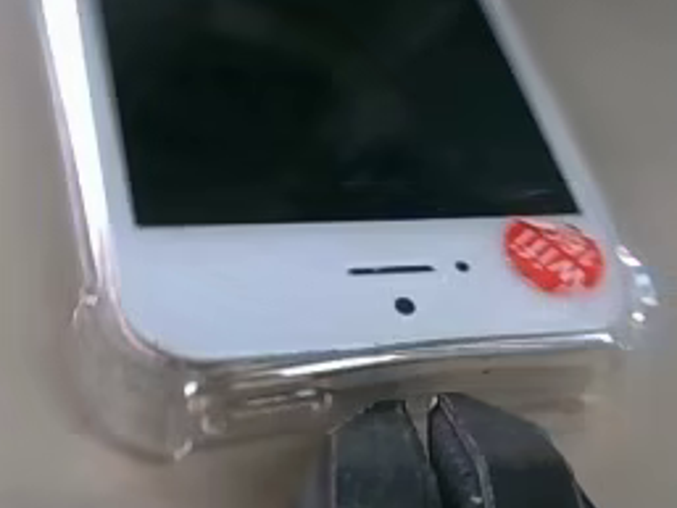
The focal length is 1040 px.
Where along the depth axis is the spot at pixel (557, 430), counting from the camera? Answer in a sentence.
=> The scene depth at the spot at pixel (557, 430) is 11.8 centimetres.
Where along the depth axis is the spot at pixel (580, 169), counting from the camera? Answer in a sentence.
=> The scene depth at the spot at pixel (580, 169) is 12.7 centimetres.
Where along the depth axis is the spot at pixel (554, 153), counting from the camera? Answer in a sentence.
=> The scene depth at the spot at pixel (554, 153) is 12.8 centimetres.
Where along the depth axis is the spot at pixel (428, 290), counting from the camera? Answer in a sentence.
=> The scene depth at the spot at pixel (428, 290) is 10.7 centimetres.
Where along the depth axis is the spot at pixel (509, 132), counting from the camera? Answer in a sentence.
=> The scene depth at the spot at pixel (509, 132) is 12.8 centimetres.
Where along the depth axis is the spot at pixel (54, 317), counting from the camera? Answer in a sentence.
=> The scene depth at the spot at pixel (54, 317) is 10.8 centimetres.
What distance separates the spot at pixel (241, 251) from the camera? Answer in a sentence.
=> From the viewpoint of this photo, the spot at pixel (241, 251) is 10.4 centimetres away.
